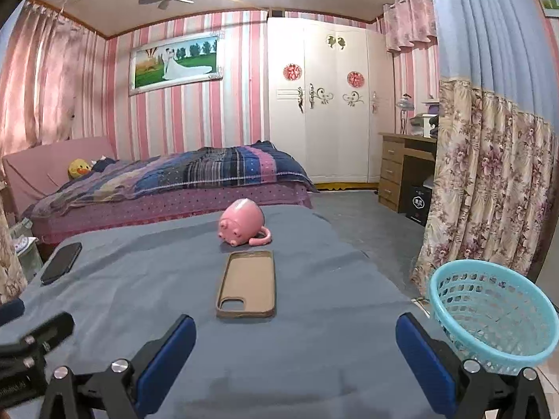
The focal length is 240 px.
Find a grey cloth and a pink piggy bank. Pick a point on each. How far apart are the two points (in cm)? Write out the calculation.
Grey cloth: at (308, 400), depth ≈ 18.5 cm
Pink piggy bank: at (242, 220), depth ≈ 43.6 cm
Gap in the image plane ≈ 21.1 cm
Depth gap = 43.6 - 18.5 = 25.1 cm
Total distance = sqrt(gap in the image plane^2 + depth gap^2) = sqrt(21.1^2 + 25.1^2) = 32.8 cm
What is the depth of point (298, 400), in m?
0.185
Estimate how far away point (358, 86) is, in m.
2.392
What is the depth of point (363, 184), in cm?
292.2
